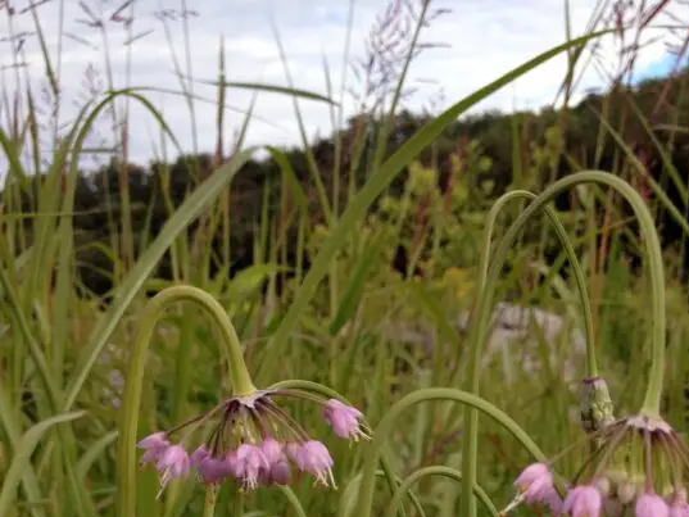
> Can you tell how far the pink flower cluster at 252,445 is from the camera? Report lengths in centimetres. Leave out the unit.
33.6
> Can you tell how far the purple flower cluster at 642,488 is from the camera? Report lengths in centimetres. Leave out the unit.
30.7
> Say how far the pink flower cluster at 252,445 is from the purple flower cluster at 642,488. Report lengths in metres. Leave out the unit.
0.075
